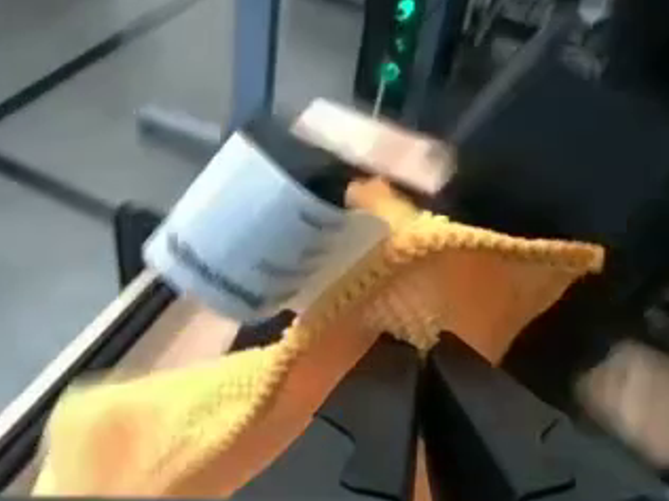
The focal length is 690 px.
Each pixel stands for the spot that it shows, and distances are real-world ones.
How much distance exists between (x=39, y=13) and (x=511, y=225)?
297.1cm

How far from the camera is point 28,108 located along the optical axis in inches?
88.97

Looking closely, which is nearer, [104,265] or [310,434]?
[310,434]

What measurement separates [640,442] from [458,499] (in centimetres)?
56.0

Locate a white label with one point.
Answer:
(244, 231)

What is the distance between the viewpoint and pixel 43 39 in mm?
2575

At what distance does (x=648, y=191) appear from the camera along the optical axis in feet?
0.442

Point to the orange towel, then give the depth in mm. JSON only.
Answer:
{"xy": [394, 309], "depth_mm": 104}

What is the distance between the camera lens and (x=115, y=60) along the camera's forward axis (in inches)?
99.86

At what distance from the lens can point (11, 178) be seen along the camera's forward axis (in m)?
2.002

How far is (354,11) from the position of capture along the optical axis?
2945 mm

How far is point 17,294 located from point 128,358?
50.23 inches

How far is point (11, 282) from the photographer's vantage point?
5.651 feet

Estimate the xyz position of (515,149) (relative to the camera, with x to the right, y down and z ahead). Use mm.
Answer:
(39, -22, 147)

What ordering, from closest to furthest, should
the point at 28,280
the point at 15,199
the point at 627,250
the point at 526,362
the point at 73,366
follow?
1. the point at 627,250
2. the point at 526,362
3. the point at 73,366
4. the point at 28,280
5. the point at 15,199

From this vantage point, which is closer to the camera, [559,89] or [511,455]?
[511,455]

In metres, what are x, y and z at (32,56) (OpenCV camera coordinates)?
(-1.084, -0.701, 2.496)

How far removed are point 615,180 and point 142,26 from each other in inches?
111.90

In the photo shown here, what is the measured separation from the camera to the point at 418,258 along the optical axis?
0.103 meters
